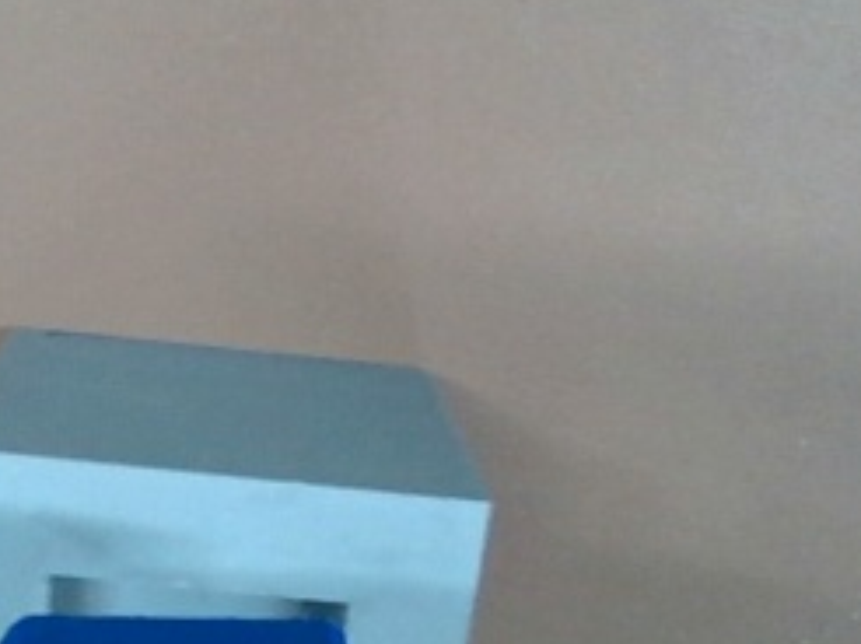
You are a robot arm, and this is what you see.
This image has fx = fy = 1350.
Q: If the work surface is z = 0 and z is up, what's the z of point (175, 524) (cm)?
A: 8
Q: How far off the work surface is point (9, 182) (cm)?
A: 0
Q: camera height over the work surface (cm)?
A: 28
